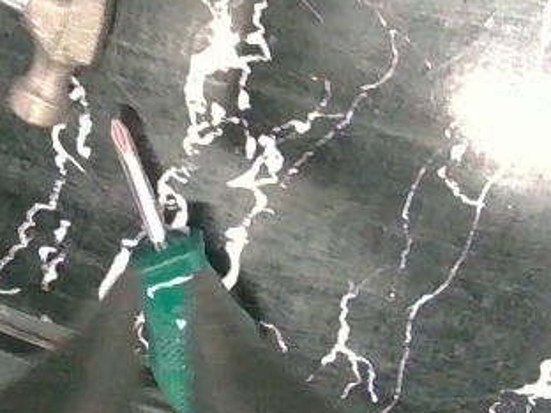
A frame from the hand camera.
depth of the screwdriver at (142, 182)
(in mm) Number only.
233
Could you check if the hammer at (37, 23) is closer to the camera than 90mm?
no
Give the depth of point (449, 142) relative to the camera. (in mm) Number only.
224
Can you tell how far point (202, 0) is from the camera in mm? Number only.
211
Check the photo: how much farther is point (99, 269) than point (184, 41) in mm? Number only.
33
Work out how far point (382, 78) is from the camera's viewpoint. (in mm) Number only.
218
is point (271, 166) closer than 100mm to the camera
no
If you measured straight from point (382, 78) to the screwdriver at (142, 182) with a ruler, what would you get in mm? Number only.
77
